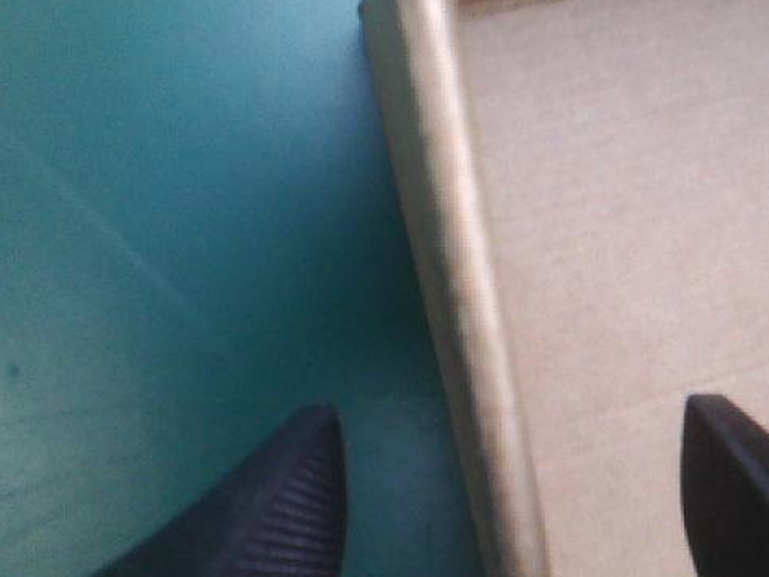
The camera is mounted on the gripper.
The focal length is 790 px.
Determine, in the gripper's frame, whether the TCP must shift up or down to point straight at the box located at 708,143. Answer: Go up.
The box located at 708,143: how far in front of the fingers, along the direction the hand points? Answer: 8.8 cm or so.
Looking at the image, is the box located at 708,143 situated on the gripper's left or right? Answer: Should be right.
